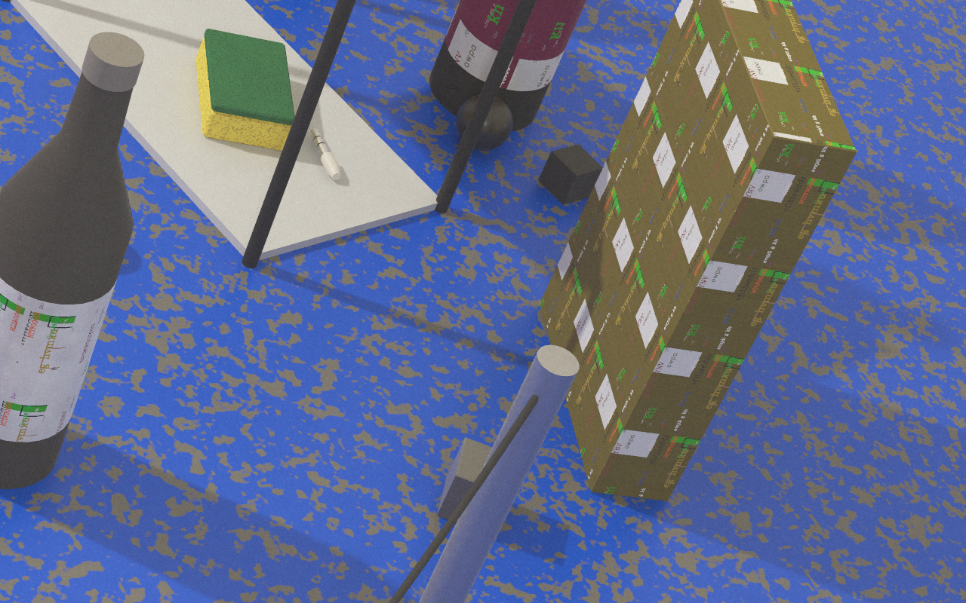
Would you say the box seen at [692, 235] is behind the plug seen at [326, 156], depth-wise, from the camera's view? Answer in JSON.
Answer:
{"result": false}
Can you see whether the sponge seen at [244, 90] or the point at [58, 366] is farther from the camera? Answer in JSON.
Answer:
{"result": "sponge seen at [244, 90]"}
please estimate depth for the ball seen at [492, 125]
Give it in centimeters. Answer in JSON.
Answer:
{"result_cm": 194}
